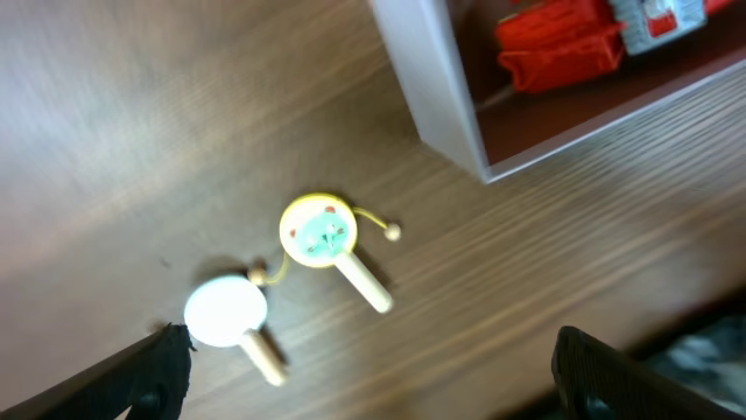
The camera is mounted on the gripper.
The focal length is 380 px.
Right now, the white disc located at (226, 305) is 182 millimeters from the gripper tips.
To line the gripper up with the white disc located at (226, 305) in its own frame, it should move 96 millimeters left and 92 millimeters down.
